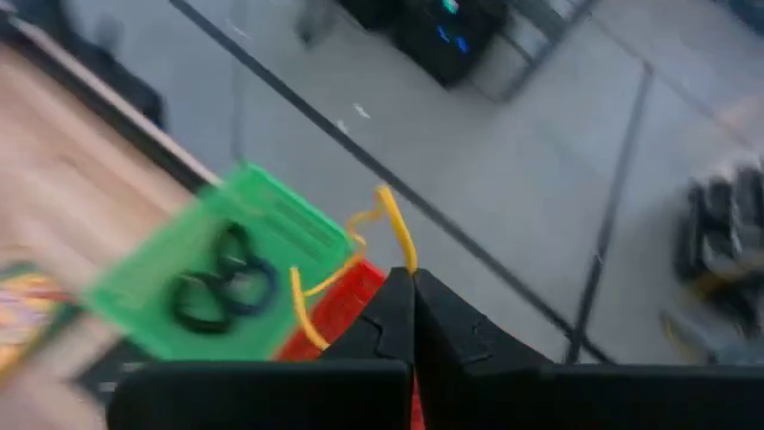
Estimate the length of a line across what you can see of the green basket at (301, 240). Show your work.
Actual size ≈ 15.6 cm
Edges: (157, 356), (283, 185)
Size in the image = √((283 - 157)² + (356 - 185)²) = 212 px
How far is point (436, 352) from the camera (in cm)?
7.4
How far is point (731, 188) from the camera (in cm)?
244.8
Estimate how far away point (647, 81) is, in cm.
351.1
